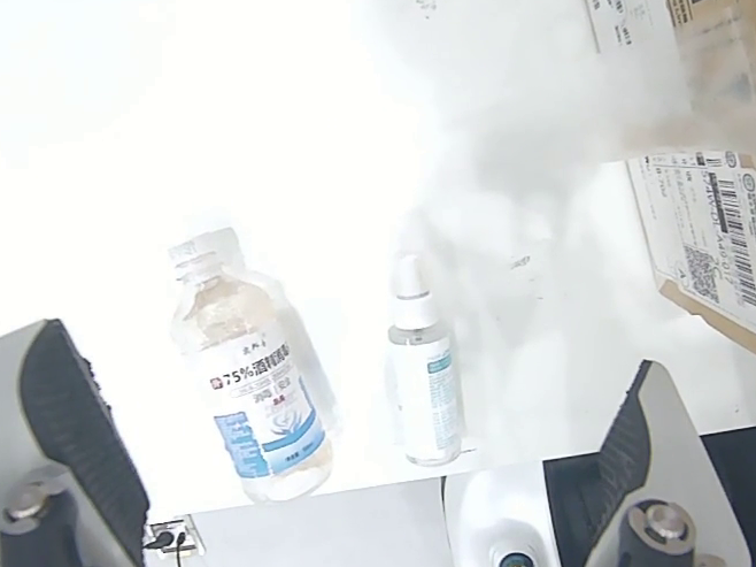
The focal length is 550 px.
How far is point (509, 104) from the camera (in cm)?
32.2
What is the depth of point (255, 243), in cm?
36.7
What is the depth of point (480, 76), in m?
0.32
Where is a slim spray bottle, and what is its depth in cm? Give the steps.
Location: (425, 380)
Opposite edges: (402, 255), (436, 467)
Size in the image = sqrt((436 - 402)^2 + (467 - 255)^2) = 215 px
Physical size ≈ 14.1 cm
Depth = focal length * physical size / size in the image = 550 * 14.1 / 215 = 36.1 cm
